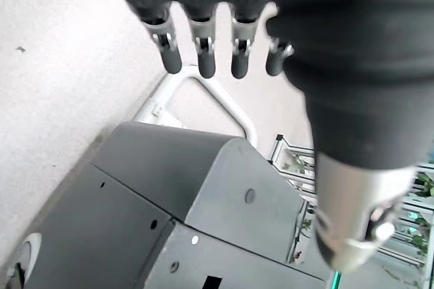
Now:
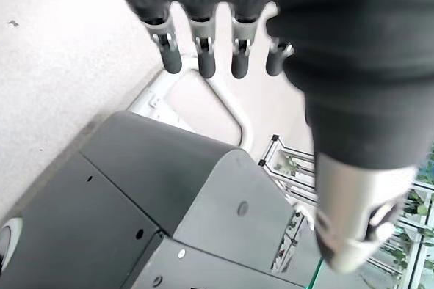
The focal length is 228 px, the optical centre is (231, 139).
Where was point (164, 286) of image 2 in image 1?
[181, 272]
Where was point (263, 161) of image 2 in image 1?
[270, 161]
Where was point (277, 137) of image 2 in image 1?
[281, 136]
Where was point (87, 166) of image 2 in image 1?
[98, 174]
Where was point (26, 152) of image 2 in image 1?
[40, 169]
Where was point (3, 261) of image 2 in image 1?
[25, 274]
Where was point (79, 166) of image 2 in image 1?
[91, 176]
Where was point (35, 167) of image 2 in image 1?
[50, 183]
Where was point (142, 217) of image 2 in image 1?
[155, 210]
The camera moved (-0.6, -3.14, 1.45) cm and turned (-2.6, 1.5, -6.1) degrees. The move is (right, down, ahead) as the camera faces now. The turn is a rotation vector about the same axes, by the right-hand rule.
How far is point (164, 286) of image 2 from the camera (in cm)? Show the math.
Same point in image 1: (181, 272)
Lens distortion: small
Corrected for the turn = (181, 272) rotated by (2.6, -1.5, 6.1) degrees = (163, 253)
Disparity in y = 253 - 286 = -33 px
Pixels from centre = 253 - 139 = 114 px
Depth = (focal length * move down - pixels from centre * move ahead) / disparity = (228 * (-3.14) - 114 * 1.45) / (-33) = (-715.92 - 165.3) / (-33) = -881.22 / (-33) = 26.7 cm
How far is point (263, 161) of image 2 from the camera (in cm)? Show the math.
Same point in image 1: (270, 161)
Lens distortion: small
Corrected for the turn = (270, 161) rotated by (2.6, -1.5, 6.1) degrees = (262, 154)
Disparity in y = 154 - 161 = -7 px, too small to triangulate
Estimated depth: about 132.3 cm
